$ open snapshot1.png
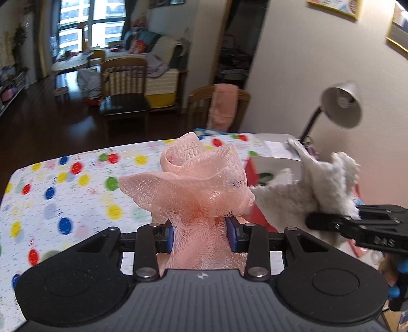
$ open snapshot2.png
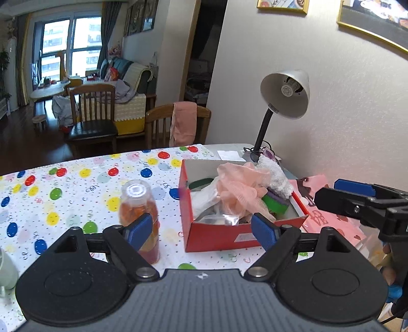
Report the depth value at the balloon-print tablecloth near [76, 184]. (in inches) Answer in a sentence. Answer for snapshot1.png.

The camera is separated from the balloon-print tablecloth near [76, 184] by 18.5 in.

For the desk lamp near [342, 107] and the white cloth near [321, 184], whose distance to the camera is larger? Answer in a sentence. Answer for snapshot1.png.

Given the desk lamp near [342, 107] and the white cloth near [321, 184], the farther one from the lens is the desk lamp.

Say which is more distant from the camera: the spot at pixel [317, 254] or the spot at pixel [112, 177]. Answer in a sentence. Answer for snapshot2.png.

Between the spot at pixel [317, 254] and the spot at pixel [112, 177], the greater distance from the camera belongs to the spot at pixel [112, 177].

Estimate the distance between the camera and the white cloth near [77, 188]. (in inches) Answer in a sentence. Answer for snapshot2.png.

The white cloth near [77, 188] sits 18.5 in from the camera.

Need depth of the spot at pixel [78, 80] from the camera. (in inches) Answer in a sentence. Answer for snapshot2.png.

The distance from the camera to the spot at pixel [78, 80] is 122.1 in.

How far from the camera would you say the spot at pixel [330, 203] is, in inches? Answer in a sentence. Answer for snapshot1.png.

Looking through the camera, the spot at pixel [330, 203] is about 6.0 in away.

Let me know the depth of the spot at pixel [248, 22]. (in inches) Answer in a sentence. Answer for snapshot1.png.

The camera's distance to the spot at pixel [248, 22] comes out to 125.2 in.

